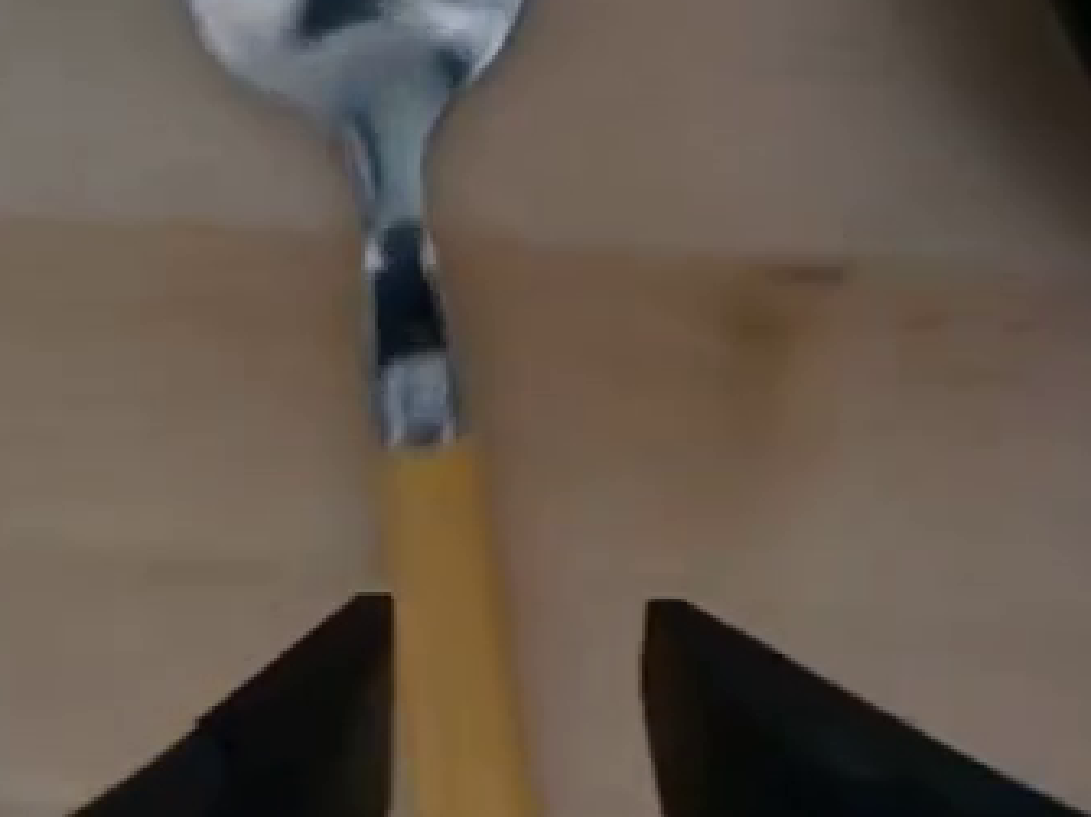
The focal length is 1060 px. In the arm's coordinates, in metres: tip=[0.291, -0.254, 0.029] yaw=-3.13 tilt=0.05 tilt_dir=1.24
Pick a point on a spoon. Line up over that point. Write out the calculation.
Spoon: pixel (434, 362)
Where the gripper would land: (515, 503)
Gap right in the picture ≈ -0.011 m
Gap up in the picture ≈ 0.020 m
Picture right, in the arm's axes = (cos(yaw), sin(yaw)) = (cos(-3.13), sin(-3.13)) = (-1.000, -0.012)
Picture up, in the arm's axes = (-sin(yaw), cos(yaw)) = (0.012, -1.000)
Move = gap right × picture right + gap up × picture up = -0.011 × (-1.000, -0.012) + 0.020 × (0.012, -1.000) = (0.011, -0.020) m
Goal = tip + move = (0.291, -0.254) + (0.011, -0.020) = (0.302, -0.274) m
Distance to move = √(0.011² + (-0.020)²) = 0.023 m
Lined up before moving (within 0.02 m)? 0.023 ≥ 0.02, so no
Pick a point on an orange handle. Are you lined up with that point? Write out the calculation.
Orange handle: pixel (460, 753)
Where the gripper would land: (515, 503)
Gap right in the picture ≈ -0.007 m
Gap up in the picture ≈ -0.039 m
Picture right, in the arm's axes = (cos(yaw), sin(yaw)) = (cos(-3.13), sin(-3.13)) = (-1.000, -0.012)
Picture up, in the arm's axes = (-sin(yaw), cos(yaw)) = (0.012, -1.000)
Move = gap right × picture right + gap up × picture up = -0.007 × (-1.000, -0.012) + (-0.039) × (0.012, -1.000) = (0.007, 0.039) m
Goal = tip + move = (0.291, -0.254) + (0.007, 0.039) = (0.298, -0.215) m
Distance to move = √(0.007² + 0.039²) = 0.040 m
Lined up (within 0.02 m)? 0.040 ≥ 0.02, so no
